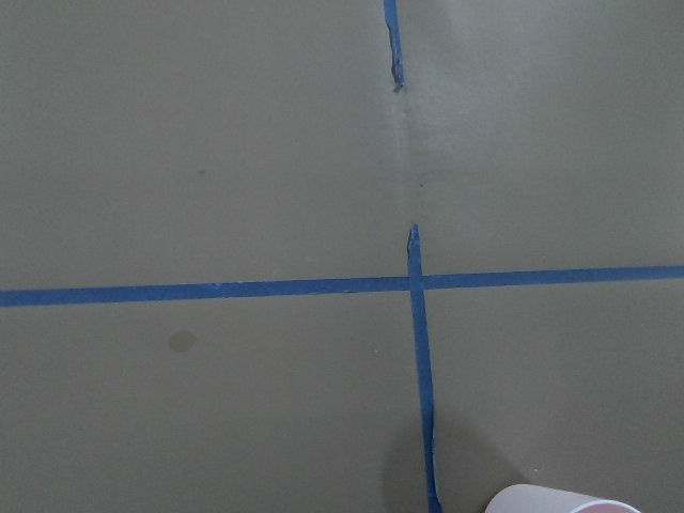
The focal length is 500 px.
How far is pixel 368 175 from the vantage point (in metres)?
0.352

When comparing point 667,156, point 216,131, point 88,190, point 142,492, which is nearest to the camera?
point 142,492

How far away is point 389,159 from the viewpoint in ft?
1.172

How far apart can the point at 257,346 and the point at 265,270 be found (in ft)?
0.161

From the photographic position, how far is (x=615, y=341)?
0.362m

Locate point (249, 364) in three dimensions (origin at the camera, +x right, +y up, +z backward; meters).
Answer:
(-0.058, -0.066, -0.311)

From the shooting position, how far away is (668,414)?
35.9 cm

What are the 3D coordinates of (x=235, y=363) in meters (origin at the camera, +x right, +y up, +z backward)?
(-0.066, -0.065, -0.310)

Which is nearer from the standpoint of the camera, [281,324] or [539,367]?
[281,324]

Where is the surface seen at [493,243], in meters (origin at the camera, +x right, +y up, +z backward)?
(0.109, 0.012, -0.359)

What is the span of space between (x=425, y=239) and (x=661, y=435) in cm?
22.0

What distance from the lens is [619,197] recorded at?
0.388 metres

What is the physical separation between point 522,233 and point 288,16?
0.769 feet

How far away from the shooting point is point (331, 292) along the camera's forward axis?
33.0 cm

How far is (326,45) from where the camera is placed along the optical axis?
14.41 inches

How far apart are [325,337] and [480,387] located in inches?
4.37

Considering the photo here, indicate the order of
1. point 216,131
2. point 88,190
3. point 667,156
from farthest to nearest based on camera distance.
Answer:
point 667,156
point 216,131
point 88,190

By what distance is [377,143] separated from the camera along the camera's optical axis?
1.175 feet

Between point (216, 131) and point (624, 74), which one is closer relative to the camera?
point (216, 131)

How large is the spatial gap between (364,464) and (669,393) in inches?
9.15

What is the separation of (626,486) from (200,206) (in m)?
0.347

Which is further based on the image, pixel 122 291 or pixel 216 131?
pixel 216 131

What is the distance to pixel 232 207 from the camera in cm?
32.9
